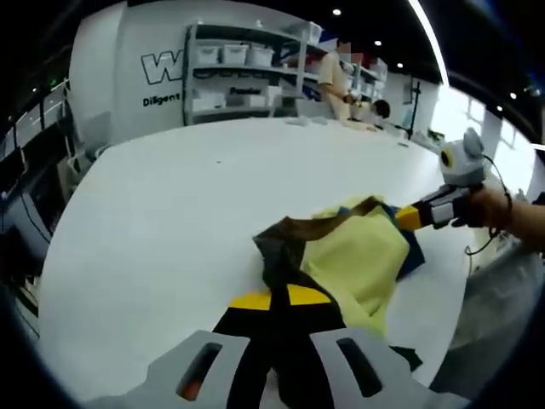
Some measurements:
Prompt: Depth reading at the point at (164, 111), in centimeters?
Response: 184.8

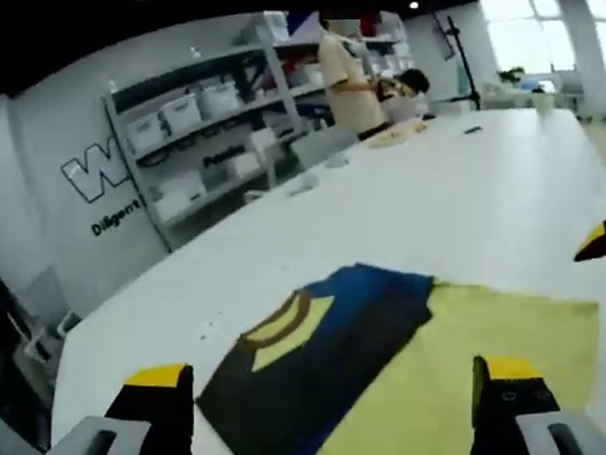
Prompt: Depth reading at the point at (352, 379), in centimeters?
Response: 26.3

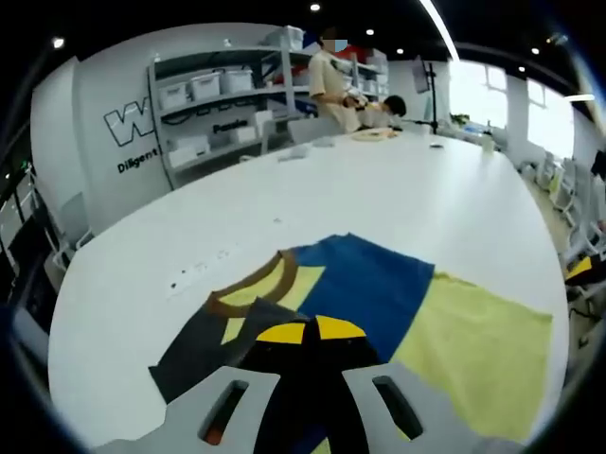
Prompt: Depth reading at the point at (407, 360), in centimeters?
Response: 14.4

